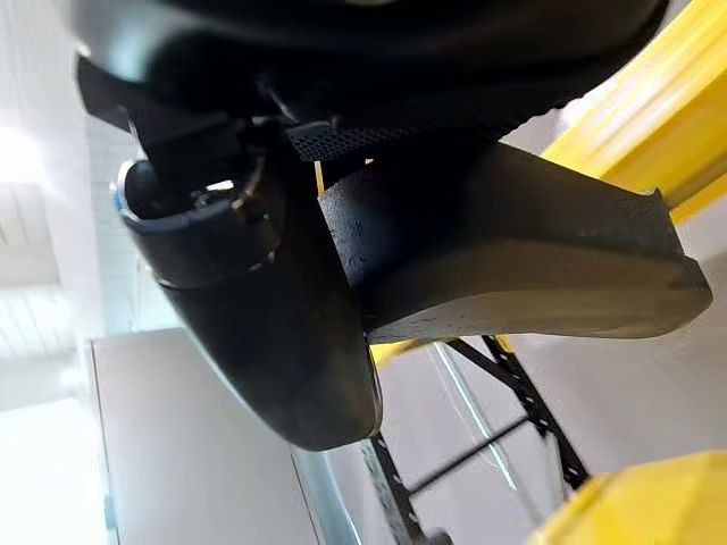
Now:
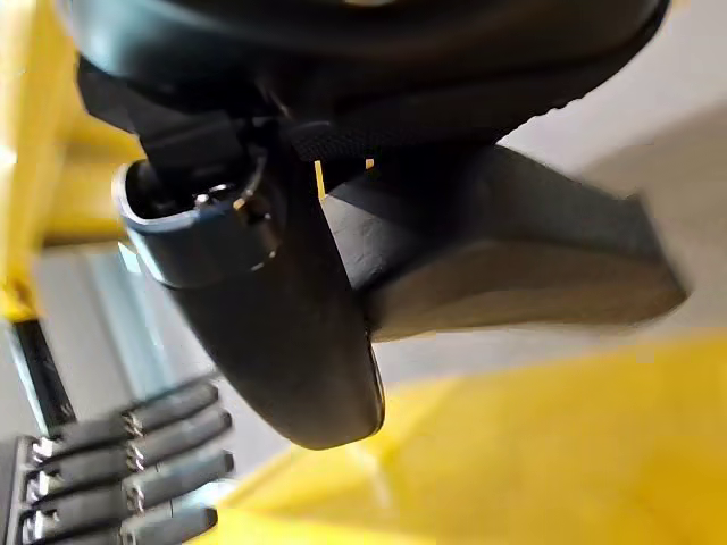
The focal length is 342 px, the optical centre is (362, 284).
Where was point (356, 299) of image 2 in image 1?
on the gripper
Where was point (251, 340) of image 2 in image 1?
on the gripper
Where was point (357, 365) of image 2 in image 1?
on the gripper
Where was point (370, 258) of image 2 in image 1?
moved
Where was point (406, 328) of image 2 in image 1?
on the gripper
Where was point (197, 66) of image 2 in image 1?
on the gripper
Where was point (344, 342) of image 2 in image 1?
on the gripper
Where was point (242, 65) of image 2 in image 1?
on the gripper
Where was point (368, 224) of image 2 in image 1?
moved
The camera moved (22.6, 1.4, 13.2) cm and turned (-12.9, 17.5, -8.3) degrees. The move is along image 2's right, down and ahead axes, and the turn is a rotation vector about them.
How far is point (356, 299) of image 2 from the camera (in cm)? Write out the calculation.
In image 1: it moves with the camera, so can't triangulate
Estimated depth ≈ 7.4 cm
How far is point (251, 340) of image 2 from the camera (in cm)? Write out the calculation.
In image 1: it moves with the camera, so can't triangulate
Estimated depth ≈ 6.8 cm
